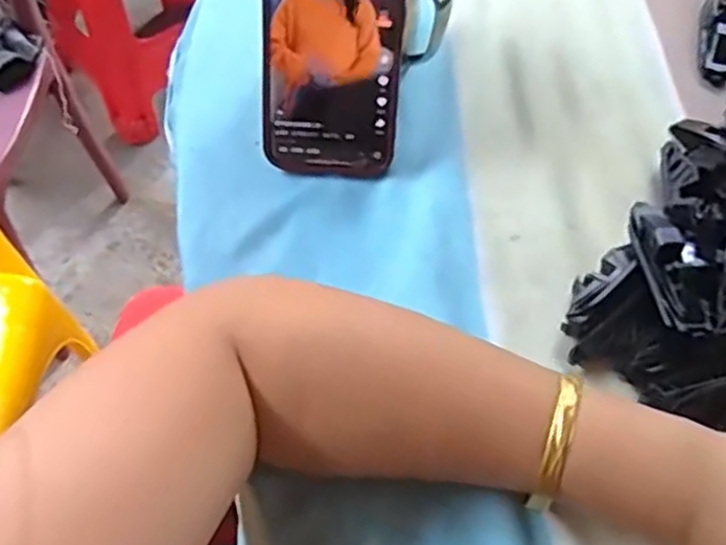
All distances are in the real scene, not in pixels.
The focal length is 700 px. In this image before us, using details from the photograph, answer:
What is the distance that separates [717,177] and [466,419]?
221 mm

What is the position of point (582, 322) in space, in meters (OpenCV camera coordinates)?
(0.105, 0.024, 0.343)

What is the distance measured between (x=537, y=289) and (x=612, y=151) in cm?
11.4

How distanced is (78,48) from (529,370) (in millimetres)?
1567

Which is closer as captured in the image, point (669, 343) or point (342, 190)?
point (669, 343)

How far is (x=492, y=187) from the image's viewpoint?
40.7 centimetres

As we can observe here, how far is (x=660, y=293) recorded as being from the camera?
13.39 inches

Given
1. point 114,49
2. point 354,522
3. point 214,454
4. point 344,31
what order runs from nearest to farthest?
point 214,454
point 354,522
point 344,31
point 114,49

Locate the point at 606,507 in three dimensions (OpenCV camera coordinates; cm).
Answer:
(9.3, 9.0, 27.3)

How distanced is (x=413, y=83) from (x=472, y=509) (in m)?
0.267

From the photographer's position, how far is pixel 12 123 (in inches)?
40.02

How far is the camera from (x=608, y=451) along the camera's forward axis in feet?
0.890

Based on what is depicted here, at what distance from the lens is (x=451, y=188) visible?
1.328ft

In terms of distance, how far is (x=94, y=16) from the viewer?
5.032ft

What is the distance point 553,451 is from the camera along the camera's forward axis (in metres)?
0.274

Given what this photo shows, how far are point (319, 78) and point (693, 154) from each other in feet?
0.709

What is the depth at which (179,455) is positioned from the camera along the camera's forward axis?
24.8 cm

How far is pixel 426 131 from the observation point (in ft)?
1.408

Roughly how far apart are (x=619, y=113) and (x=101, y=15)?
1.413 metres

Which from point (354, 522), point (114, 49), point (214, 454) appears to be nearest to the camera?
point (214, 454)

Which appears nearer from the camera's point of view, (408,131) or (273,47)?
(273,47)

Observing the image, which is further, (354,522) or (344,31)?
(344,31)

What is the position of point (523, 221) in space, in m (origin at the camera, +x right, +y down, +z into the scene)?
(0.089, -0.028, 0.395)
